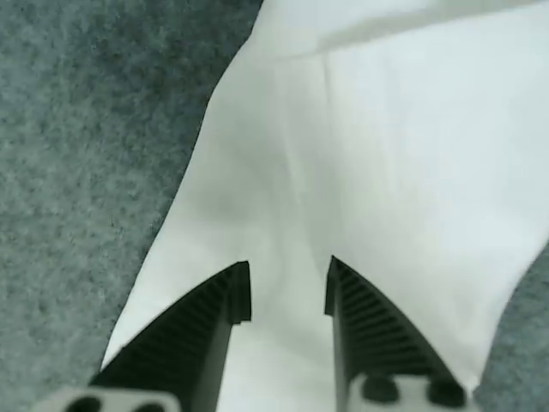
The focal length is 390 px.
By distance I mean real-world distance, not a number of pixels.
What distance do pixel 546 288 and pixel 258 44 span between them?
144 millimetres

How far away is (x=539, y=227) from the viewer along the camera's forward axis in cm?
14.5

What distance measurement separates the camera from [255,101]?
0.471 feet

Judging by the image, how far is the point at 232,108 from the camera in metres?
0.145

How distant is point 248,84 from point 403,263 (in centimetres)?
8.8

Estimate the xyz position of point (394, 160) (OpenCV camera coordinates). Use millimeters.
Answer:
(45, -17, 144)

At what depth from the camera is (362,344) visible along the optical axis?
90mm

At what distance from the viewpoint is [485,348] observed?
158 mm

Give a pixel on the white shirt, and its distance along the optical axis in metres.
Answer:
(387, 172), 0.145 metres

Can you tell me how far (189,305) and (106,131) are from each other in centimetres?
8.4

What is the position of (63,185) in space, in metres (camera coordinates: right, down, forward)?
(-0.086, -0.009, 0.159)

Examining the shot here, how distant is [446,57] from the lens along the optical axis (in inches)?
5.30

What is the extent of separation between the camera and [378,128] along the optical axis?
5.57 inches

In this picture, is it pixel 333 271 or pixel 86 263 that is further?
pixel 86 263

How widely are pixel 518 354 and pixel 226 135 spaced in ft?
0.483

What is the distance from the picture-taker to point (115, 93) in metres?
0.148

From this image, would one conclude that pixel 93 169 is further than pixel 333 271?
Yes
